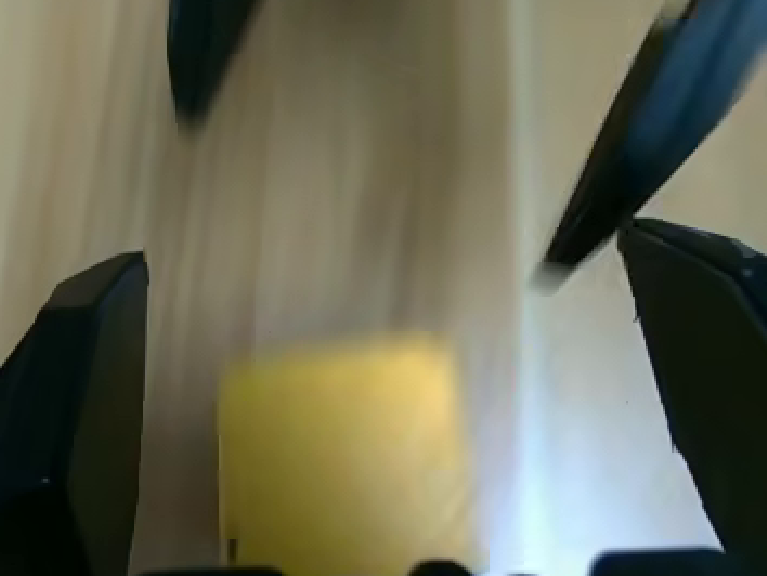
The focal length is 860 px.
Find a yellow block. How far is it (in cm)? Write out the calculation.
Position in the image: (343, 457)
Edges: (220, 471), (469, 463)
Size in the image = sqrt((469 - 220)^2 + (471 - 463)^2) = 249 px
Physical size ≈ 5.0 cm
Distance from the camera = focal length * physical size / size in the image = 860 * 5.0 / 249 = 17.3 cm
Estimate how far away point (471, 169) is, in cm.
27.1
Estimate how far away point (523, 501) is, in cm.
24.0
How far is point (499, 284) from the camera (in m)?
0.259
